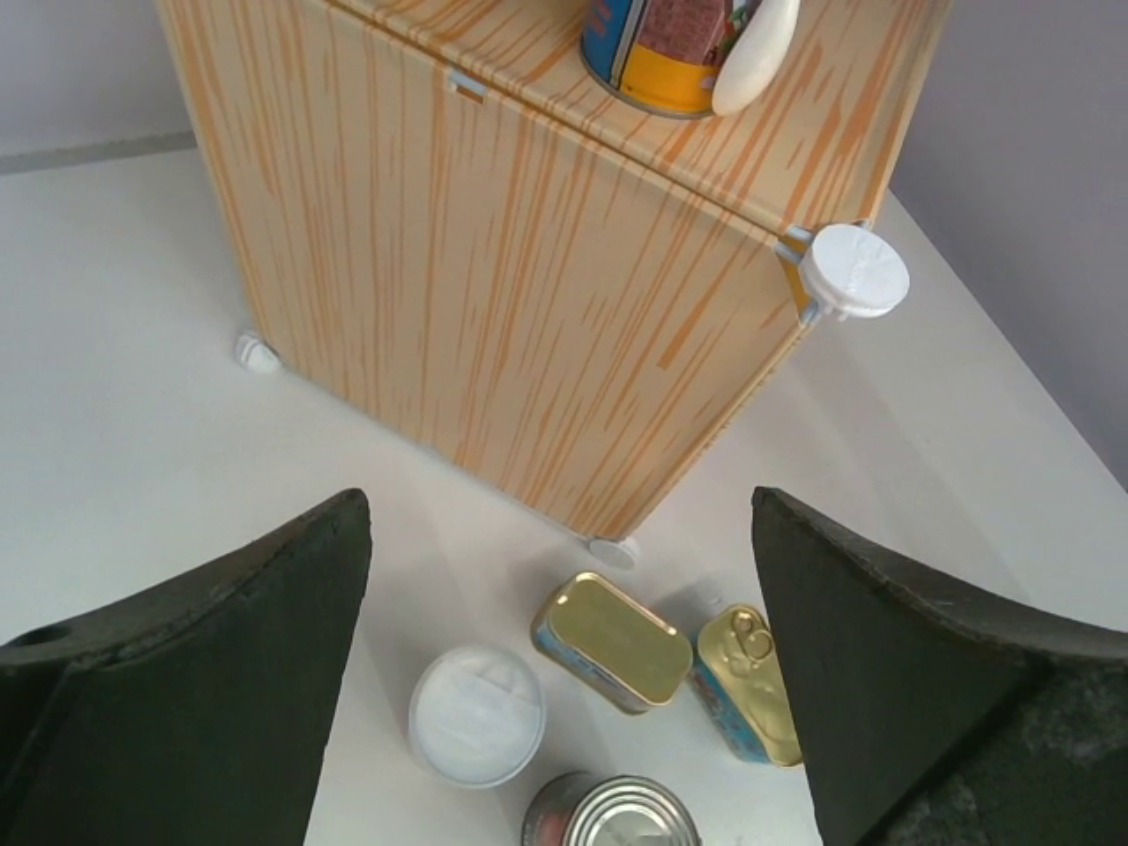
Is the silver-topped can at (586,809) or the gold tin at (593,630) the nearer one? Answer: the silver-topped can
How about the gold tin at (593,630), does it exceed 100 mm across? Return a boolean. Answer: false
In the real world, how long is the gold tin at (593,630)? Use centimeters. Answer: about 9.8 cm
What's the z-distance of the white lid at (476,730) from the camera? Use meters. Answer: about 0.327 m
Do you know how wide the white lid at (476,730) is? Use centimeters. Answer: about 6.5 cm
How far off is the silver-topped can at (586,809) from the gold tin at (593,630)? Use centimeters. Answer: about 11.5 cm
